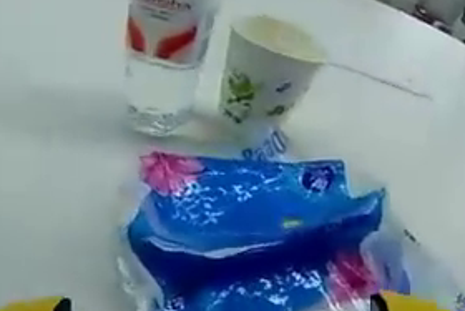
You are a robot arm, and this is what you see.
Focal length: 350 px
If you crop this photo from the bottom edge upward, is the blue tissue pack the last of the two to be cut away, compared with the paper cup? no
Would the blue tissue pack need a longer hook than the paper cup to pull it in to the camera? no
